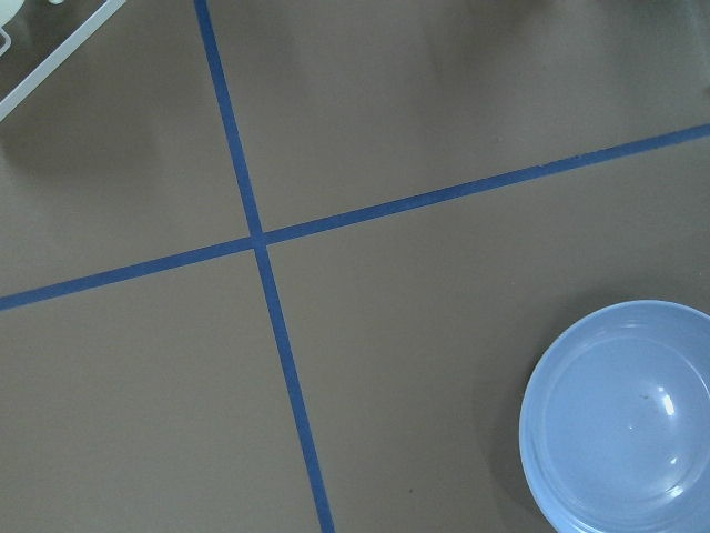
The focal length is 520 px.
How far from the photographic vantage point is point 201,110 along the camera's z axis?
409 mm

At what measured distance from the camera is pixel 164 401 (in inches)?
15.66

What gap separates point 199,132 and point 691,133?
0.40 metres

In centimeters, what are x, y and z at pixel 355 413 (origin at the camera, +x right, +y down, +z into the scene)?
(0.0, 11.3, 40.5)

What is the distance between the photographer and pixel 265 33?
41.5cm

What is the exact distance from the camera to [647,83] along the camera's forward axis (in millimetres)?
426

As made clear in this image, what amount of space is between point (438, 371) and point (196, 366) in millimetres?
189

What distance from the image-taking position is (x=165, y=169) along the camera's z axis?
405 millimetres

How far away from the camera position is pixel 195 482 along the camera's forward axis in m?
0.40

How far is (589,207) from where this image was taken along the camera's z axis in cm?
42.0

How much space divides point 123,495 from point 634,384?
407 millimetres

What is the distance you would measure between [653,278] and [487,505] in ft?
0.75

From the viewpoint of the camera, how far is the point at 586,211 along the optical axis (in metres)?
0.42

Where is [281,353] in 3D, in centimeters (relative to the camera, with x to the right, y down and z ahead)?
(-5.8, 6.6, 40.4)

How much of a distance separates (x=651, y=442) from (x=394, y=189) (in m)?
0.29

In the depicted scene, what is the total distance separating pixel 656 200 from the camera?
0.42 meters

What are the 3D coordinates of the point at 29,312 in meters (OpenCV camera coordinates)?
(-0.250, 0.033, 0.395)

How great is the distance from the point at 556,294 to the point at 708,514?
0.675ft
